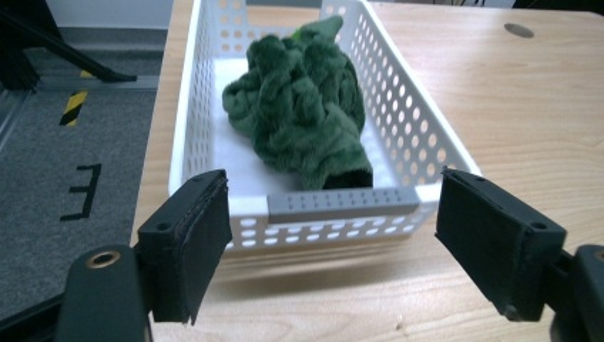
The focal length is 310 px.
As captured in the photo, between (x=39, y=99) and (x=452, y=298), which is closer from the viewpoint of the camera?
(x=452, y=298)

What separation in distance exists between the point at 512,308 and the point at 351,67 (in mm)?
238

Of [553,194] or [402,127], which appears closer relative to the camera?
[402,127]

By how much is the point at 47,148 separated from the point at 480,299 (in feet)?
3.932

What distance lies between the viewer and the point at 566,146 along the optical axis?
0.330 m

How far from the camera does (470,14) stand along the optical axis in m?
0.529

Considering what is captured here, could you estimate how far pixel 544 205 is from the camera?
0.271 m

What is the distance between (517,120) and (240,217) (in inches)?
13.80

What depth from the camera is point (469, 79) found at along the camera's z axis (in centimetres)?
39.4

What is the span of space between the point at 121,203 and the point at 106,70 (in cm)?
56.5

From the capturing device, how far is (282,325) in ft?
0.616

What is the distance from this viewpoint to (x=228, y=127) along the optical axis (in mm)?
282

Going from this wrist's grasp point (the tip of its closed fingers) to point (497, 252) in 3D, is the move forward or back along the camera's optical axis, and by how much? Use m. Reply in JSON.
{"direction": "back", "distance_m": 0.038}

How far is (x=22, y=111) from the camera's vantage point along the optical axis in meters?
1.046

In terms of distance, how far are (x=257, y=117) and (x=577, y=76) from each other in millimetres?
480

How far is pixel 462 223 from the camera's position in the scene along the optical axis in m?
0.089

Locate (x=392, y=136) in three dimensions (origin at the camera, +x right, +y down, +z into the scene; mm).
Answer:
(77, -30, 266)

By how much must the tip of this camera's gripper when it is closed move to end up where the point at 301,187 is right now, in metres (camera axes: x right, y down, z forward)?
(-0.010, 0.006, 0.136)

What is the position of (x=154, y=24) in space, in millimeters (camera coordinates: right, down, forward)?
(-638, -631, 1325)

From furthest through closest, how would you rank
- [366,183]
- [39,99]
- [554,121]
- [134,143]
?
[39,99]
[134,143]
[554,121]
[366,183]

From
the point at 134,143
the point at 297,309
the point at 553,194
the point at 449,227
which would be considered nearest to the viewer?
the point at 449,227

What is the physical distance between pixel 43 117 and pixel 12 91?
0.181 m

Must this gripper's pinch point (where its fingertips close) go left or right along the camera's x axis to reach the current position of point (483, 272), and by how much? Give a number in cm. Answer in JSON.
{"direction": "right", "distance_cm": 3.8}

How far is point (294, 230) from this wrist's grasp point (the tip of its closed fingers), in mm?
86

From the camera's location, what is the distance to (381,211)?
0.165 meters

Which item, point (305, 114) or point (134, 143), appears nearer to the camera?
point (305, 114)

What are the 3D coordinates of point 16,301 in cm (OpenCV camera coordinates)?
(-64.6, 29.4, 69.5)
